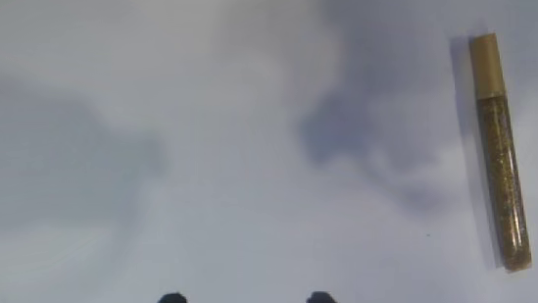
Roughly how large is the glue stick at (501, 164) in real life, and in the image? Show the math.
True size ≈ 12.7 cm
Edges: (482, 36), (517, 270)
Apparent size = √((517 − 482)² + (270 − 36)²) = 237 px
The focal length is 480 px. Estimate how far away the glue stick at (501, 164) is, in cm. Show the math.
Depth = focal length × true size / apparent size = 480 × 12.7 / 237 = 25.7 cm
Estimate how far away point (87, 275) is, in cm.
24.4
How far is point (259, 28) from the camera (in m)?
0.243
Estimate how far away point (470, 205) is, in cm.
26.9
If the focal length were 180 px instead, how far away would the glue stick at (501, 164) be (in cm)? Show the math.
Depth = focal length × true size / apparent size = 180 × 12.7 / 237 = 9.6 cm
